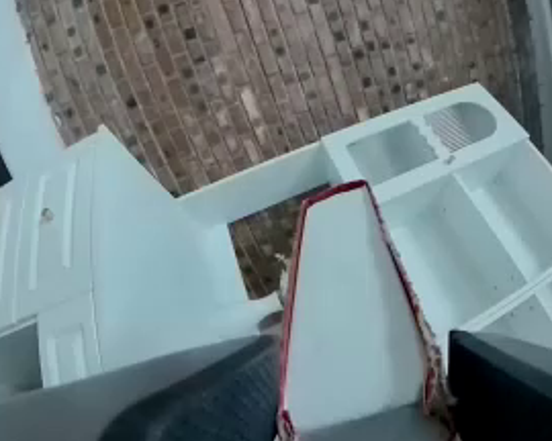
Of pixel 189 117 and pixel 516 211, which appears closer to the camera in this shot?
pixel 516 211

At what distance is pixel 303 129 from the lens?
1255 millimetres

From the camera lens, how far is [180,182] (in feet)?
4.305

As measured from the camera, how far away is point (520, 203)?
0.927m

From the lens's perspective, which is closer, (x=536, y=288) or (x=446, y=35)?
(x=536, y=288)

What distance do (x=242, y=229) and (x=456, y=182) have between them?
91.6 centimetres

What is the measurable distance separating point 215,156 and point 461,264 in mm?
1036

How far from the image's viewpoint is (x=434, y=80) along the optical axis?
3.918 feet

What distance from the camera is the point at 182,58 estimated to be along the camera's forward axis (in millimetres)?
1119

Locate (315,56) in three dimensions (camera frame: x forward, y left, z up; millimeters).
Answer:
(1138, -135, 661)

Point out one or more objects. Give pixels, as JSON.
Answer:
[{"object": "book", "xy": [350, 344]}]

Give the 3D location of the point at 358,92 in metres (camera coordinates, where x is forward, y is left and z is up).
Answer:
(1.204, -0.332, 0.543)

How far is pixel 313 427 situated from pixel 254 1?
131.4cm

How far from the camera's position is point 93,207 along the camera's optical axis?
652 mm

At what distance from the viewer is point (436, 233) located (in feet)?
3.349

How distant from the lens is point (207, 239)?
120.6 centimetres

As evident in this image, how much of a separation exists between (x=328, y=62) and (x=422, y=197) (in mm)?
677

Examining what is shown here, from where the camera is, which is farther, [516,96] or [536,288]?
[516,96]
